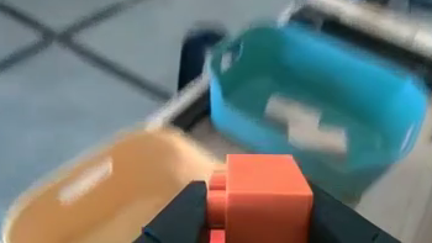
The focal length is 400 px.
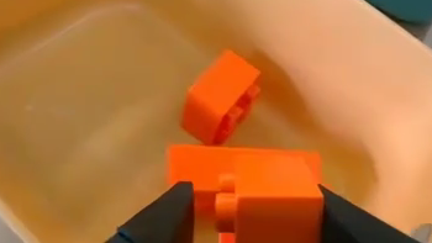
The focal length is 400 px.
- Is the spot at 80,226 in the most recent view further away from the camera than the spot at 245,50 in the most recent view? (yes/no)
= no
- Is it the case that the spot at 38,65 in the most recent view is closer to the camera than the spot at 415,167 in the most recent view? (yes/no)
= no
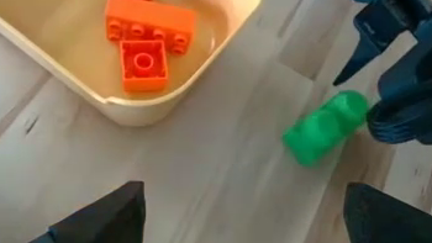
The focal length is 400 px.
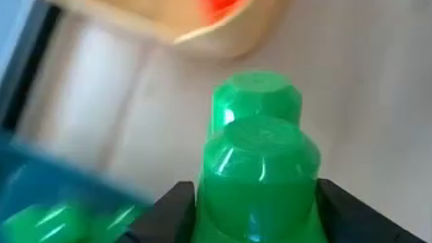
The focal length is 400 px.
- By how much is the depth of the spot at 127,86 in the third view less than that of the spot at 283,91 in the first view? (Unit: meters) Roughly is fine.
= 0.2
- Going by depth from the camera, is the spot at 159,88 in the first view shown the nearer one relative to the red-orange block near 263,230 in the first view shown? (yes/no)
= no
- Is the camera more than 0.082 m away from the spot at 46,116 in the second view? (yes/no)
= yes
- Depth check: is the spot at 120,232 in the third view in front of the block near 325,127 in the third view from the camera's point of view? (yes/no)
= yes
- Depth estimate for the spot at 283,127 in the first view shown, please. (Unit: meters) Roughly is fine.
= 0.4
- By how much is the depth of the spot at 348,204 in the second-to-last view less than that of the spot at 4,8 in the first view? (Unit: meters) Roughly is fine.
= 2.0
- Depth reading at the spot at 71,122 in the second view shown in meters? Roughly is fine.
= 0.2
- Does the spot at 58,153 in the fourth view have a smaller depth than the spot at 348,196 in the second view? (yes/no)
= no
